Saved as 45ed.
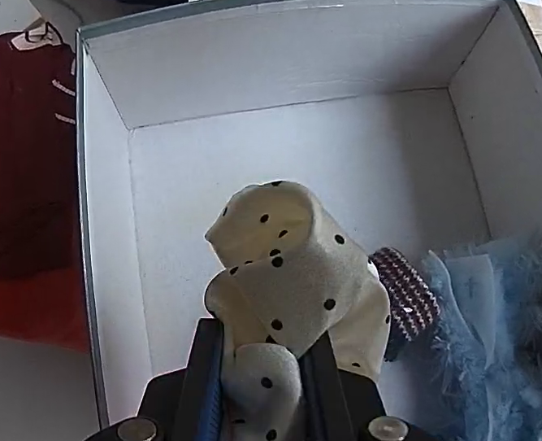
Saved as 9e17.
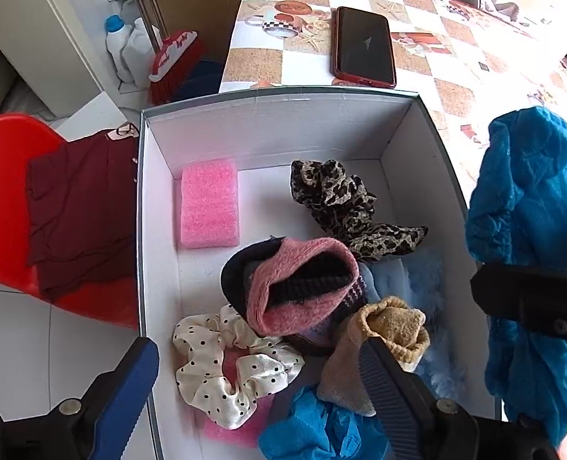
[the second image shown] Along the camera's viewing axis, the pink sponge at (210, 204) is 0.253 m out.
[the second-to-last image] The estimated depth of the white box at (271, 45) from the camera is 0.228 m.
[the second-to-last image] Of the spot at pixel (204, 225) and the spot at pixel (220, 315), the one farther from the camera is the spot at pixel (204, 225).
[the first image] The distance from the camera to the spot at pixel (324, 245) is 0.110 m.
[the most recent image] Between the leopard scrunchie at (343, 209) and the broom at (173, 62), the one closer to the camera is the leopard scrunchie.
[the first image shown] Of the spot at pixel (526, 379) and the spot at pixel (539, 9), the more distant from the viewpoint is the spot at pixel (539, 9).
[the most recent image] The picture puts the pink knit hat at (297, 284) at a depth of 0.160 m.
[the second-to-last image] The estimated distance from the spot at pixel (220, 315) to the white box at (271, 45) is 0.155 m.
